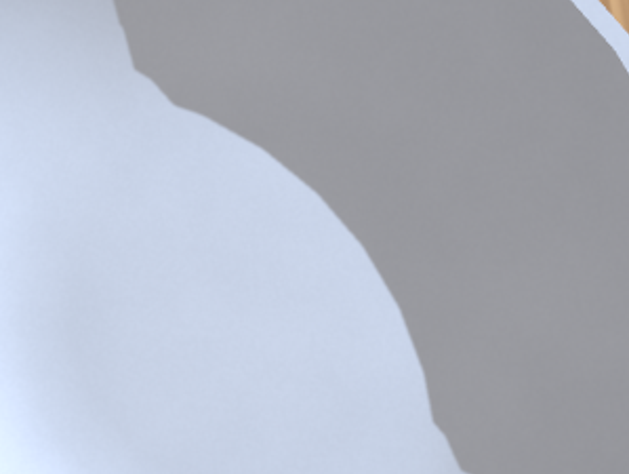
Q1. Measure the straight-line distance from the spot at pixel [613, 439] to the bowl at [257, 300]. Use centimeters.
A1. 5.8 centimeters.

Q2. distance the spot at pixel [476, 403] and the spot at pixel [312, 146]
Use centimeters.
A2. 5.0 centimeters.

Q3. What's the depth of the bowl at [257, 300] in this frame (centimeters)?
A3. 15.5 centimeters.

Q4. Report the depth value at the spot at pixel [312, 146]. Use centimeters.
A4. 15.8 centimeters.

